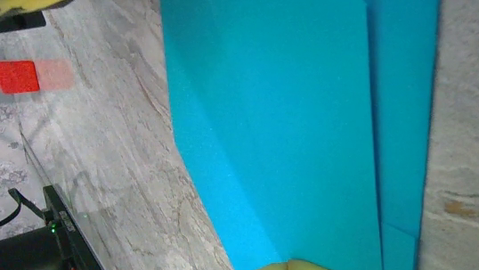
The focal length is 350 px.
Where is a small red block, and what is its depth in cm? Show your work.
Pixel: (18, 77)
Opposite edges: (20, 61), (20, 93)
Apparent span = 93 − 61 = 32 px
True span ≈ 3.0 cm
Distance = focal length × true span / apparent span = 350 × 3.0 / 32 = 32.8 cm
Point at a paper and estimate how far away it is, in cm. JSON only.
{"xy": [285, 112], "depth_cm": 8.2}
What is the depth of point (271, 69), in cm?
8.2
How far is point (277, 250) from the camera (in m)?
0.098
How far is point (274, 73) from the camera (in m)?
0.081
